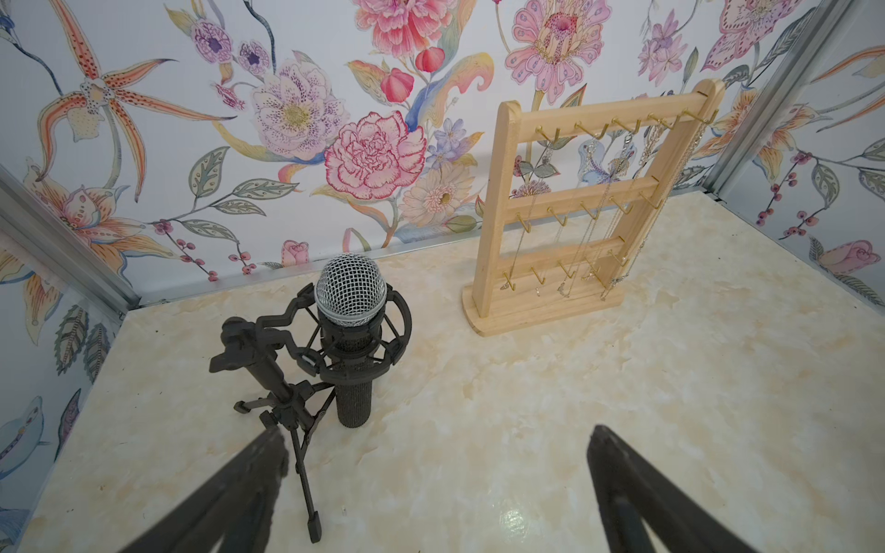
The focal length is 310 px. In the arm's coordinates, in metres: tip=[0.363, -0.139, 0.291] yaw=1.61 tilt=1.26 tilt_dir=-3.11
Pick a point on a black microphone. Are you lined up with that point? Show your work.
Black microphone: pixel (351, 291)
Where the gripper would land if lowered vertically: (438, 550)
Error right in the picture ≈ -0.060 m
Error up in the picture ≈ 0.109 m
Picture right, in the arm's axes = (cos(yaw), sin(yaw)) = (cos(1.61), sin(1.61)) = (-0.039, 0.999)
Picture up, in the arm's axes = (-sin(yaw), cos(yaw)) = (-0.999, -0.039)
Move = error right × picture right + error up × picture up = -0.060 × (-0.039, 0.999) + 0.109 × (-0.999, -0.039) = (-0.107, -0.064) m
New position = tip + move = (0.363, -0.139) + (-0.107, -0.064) = (0.256, -0.203) m
Length of the move = √((-0.107)² + (-0.064)²) = 0.125 m
Lined up (within 0.02 m)? 0.125 ≥ 0.02, so no
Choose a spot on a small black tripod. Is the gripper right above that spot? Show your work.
Small black tripod: pixel (287, 407)
Where the gripper would land if lowered vertically: (438, 550)
Error right in the picture ≈ -0.142 m
Error up in the picture ≈ 0.090 m
Picture right, in the arm's axes = (cos(yaw), sin(yaw)) = (cos(1.61), sin(1.61)) = (-0.039, 0.999)
Picture up, in the arm's axes = (-sin(yaw), cos(yaw)) = (-0.999, -0.039)
Move = error right × picture right + error up × picture up = -0.142 × (-0.039, 0.999) + 0.090 × (-0.999, -0.039) = (-0.084, -0.145) m
New position = tip + move = (0.363, -0.139) + (-0.084, -0.145) = (0.279, -0.284) m
Length of the move = √((-0.084)² + (-0.145)²) = 0.168 m
Lined up (within 0.02 m)? 0.168 ≥ 0.02, so no
